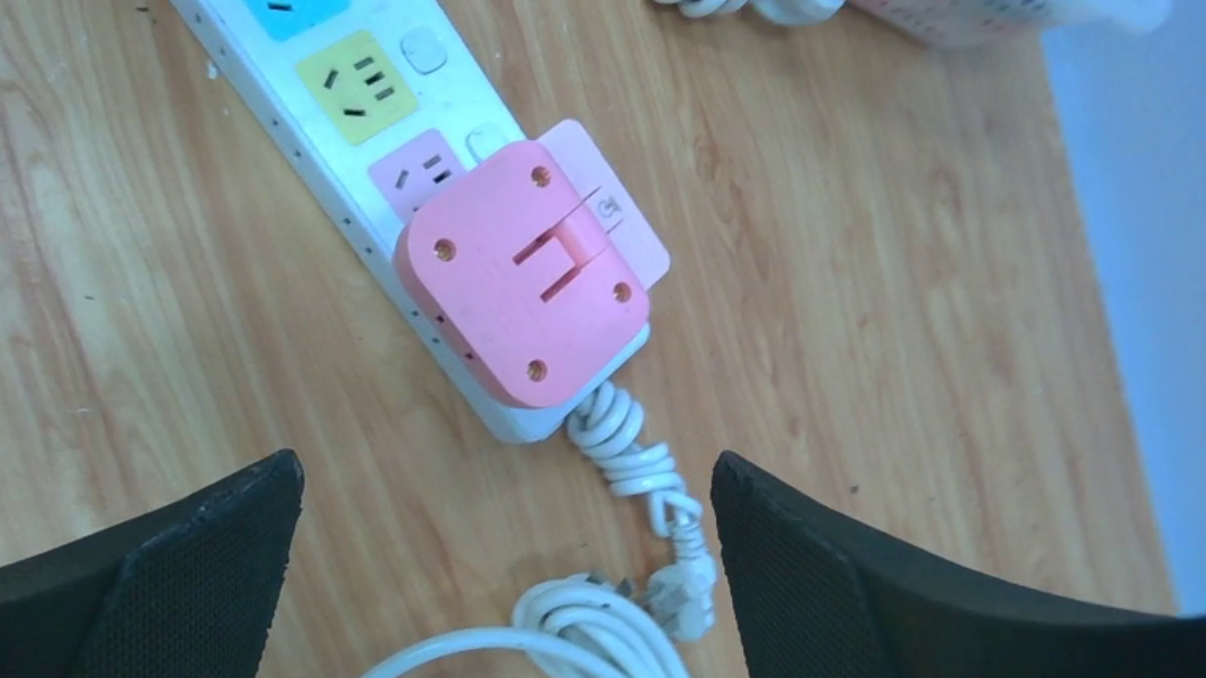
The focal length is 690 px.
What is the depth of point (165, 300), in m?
0.240
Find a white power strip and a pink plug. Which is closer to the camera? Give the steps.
White power strip: pixel (267, 40), depth ~ 23.1 cm
Pink plug: pixel (516, 271), depth ~ 18.3 cm
Comparison: 18.3 < 23.1
Answer: pink plug
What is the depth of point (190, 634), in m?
0.103
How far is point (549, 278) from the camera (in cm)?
18.7
